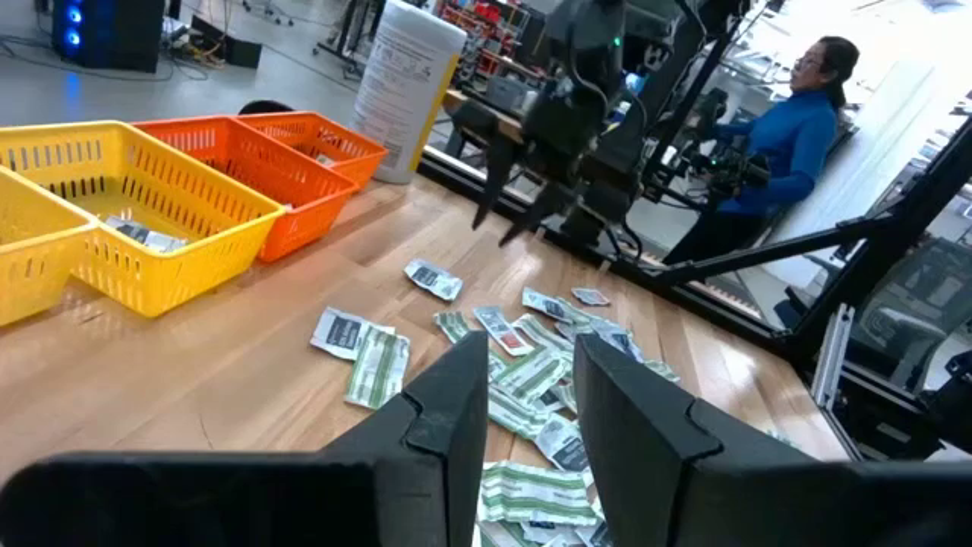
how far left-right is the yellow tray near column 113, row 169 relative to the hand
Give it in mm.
299 mm to the left
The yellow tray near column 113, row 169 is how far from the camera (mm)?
approx. 373 mm
